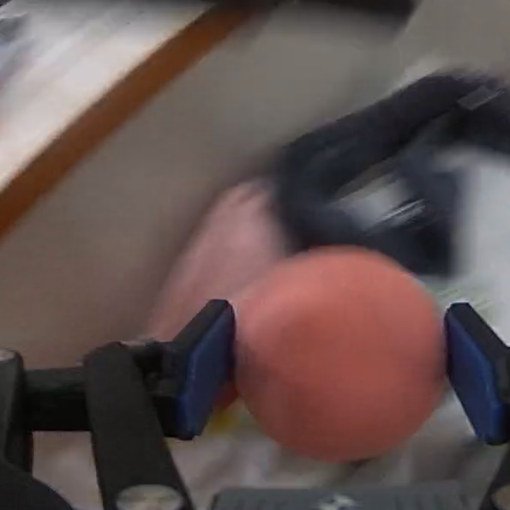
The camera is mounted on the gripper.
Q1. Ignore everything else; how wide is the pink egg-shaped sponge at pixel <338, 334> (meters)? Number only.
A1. 0.044

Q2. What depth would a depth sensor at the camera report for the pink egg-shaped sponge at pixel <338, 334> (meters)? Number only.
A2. 0.124

